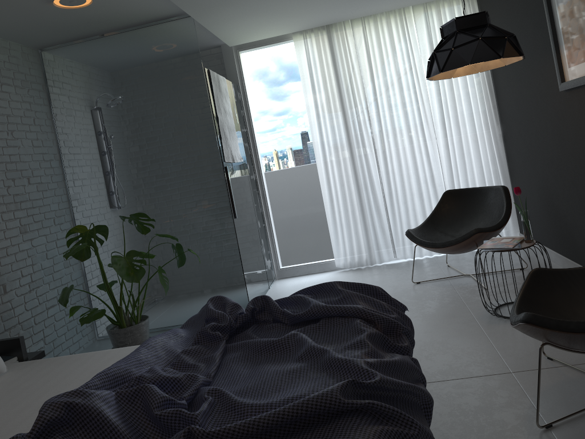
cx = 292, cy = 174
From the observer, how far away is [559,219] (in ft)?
12.7

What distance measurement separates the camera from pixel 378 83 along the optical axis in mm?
5061

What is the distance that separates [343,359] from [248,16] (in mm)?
3347

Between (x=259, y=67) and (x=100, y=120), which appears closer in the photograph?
(x=100, y=120)

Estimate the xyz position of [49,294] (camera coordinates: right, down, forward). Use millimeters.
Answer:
(-1869, 926, 3890)

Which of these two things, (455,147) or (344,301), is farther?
(455,147)

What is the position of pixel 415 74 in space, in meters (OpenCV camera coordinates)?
(1.22, -1.00, 5.03)

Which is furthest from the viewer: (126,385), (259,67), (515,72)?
(259,67)

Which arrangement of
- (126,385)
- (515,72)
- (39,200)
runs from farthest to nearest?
1. (515,72)
2. (39,200)
3. (126,385)

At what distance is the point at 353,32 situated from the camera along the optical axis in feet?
16.7

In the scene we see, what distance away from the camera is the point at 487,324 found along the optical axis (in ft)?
10.2

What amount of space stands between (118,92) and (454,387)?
3.36 meters

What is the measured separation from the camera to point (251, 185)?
508 cm

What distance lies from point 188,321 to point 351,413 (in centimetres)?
124

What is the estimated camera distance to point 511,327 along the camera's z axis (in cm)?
299

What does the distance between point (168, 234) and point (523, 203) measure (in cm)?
320

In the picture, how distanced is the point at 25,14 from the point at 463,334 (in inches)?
140

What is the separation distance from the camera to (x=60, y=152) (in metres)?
4.35

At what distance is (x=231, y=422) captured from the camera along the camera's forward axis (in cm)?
145

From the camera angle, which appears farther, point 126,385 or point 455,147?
point 455,147

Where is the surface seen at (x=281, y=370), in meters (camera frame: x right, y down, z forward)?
(-0.03, 0.65, 1.67)

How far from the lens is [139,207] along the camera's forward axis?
428 cm

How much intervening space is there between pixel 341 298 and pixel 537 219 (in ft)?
9.72
